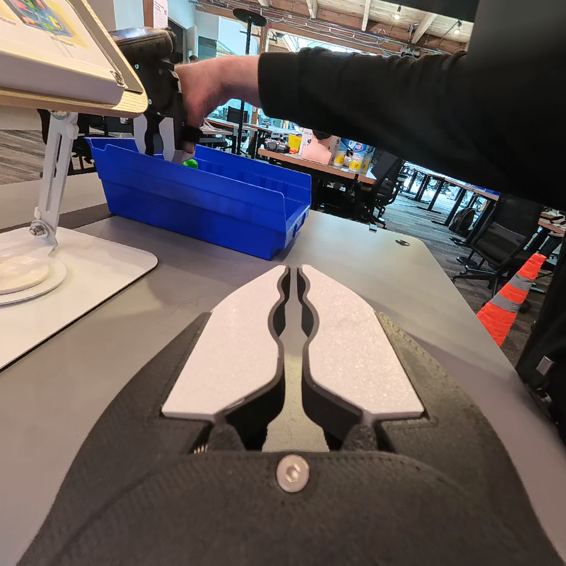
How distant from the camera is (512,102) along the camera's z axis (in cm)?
26.1

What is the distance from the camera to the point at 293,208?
0.536m

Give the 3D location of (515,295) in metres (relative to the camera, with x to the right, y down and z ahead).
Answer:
(1.107, 0.057, 1.205)

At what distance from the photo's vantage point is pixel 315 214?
0.662 meters

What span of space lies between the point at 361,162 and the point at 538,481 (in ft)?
5.811

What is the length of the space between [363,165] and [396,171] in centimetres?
140.8

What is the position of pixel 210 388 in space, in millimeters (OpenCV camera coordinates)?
(-19, 27, 69)

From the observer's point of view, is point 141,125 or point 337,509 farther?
point 141,125

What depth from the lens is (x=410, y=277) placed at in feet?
1.461

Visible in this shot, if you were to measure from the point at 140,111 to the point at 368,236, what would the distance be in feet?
1.530

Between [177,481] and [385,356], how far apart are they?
2.30 inches

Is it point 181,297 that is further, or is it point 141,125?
point 141,125

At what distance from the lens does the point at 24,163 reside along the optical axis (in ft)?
9.622

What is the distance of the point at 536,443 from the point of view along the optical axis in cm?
20.6

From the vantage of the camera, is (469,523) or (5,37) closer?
(469,523)

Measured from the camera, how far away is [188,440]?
0.190 ft

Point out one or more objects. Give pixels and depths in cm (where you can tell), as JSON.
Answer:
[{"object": "grey table", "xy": [372, 264], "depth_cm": 46.3}, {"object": "tilted instruction board", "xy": [48, 43], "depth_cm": 21.9}, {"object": "green stud", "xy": [190, 163]}, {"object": "bin", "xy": [201, 210], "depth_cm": 37.7}, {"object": "orange cone", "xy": [512, 295], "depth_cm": 121.3}]

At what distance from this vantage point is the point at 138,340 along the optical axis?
0.224m
